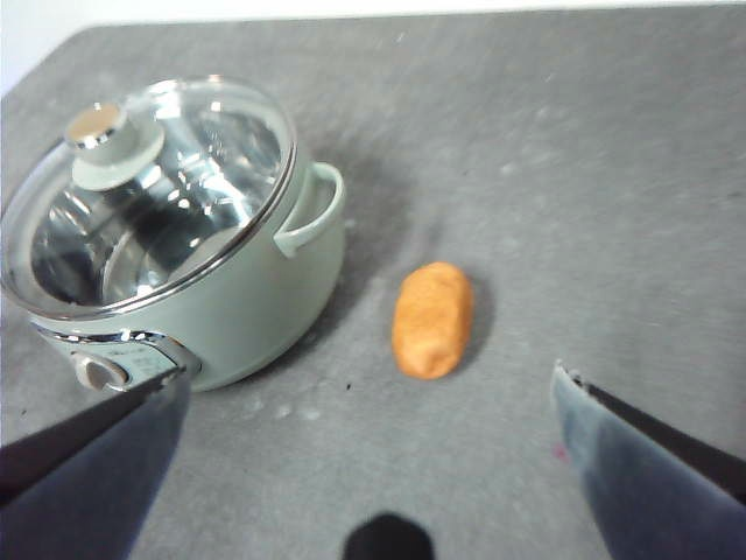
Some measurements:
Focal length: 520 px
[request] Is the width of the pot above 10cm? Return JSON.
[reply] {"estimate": true}
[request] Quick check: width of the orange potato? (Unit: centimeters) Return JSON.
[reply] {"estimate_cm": 5.5}
